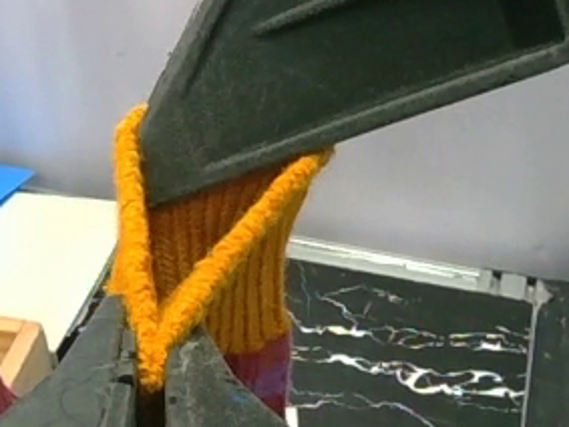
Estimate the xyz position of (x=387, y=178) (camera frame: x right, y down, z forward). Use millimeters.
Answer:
(92, -32, 829)

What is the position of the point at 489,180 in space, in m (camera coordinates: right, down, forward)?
(0.178, -0.029, 0.802)

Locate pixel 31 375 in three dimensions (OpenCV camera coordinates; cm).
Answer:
(-19.3, 12.4, 64.3)

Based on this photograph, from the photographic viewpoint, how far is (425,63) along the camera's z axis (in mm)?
160

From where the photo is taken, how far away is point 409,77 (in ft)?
0.524

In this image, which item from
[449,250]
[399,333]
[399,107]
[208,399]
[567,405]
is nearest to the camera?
[208,399]

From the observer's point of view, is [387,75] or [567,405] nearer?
[387,75]

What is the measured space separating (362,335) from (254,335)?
23.14 inches

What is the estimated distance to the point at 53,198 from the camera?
882 mm

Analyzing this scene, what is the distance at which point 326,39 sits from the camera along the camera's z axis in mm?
156

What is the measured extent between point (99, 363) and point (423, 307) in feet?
2.219

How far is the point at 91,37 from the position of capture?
0.821 metres

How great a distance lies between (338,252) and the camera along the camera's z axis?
32.97 inches

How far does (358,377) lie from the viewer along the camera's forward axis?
695 millimetres

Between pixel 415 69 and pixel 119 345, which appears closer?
pixel 119 345

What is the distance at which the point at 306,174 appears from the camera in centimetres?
15.9

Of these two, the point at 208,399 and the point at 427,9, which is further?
the point at 427,9

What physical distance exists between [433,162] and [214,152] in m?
0.667

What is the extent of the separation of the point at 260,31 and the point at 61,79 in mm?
748

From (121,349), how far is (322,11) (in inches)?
2.88

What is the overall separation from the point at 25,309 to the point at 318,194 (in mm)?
304

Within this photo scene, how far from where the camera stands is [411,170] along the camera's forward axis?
81.8 centimetres

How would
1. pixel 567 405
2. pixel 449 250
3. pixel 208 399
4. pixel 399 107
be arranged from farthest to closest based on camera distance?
1. pixel 449 250
2. pixel 567 405
3. pixel 399 107
4. pixel 208 399
